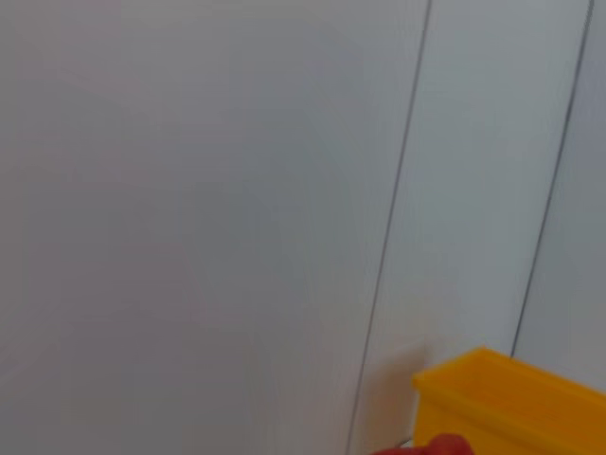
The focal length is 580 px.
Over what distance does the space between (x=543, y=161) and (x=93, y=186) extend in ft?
2.065

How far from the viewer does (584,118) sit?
77.9cm

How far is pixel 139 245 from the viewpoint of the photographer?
0.305 meters

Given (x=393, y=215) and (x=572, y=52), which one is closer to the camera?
(x=393, y=215)

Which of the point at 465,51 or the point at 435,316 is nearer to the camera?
the point at 465,51

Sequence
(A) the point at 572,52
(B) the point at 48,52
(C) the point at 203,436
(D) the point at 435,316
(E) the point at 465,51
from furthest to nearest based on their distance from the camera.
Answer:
(A) the point at 572,52
(D) the point at 435,316
(E) the point at 465,51
(C) the point at 203,436
(B) the point at 48,52

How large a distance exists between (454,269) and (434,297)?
0.043 metres

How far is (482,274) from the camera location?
0.678 meters

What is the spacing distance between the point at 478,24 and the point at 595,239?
15.56 inches

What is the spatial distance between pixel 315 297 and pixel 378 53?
0.609 ft

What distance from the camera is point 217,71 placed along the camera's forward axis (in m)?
0.318

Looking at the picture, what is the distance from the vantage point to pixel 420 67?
47.1 cm

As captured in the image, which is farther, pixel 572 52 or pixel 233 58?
pixel 572 52

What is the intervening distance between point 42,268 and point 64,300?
2.1cm

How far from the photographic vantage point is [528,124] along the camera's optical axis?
678 millimetres

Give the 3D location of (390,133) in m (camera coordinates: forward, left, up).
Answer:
(0.459, -0.075, 0.077)

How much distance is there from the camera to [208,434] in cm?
38.1

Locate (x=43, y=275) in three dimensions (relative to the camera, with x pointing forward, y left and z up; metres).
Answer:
(0.269, 0.117, -0.021)

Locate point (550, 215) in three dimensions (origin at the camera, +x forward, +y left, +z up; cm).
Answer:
(81.4, -35.5, 2.0)

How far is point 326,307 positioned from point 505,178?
1.059 ft

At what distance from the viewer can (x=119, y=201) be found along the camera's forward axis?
0.290m

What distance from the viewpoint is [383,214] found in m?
0.480

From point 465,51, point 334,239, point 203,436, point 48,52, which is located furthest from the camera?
point 465,51
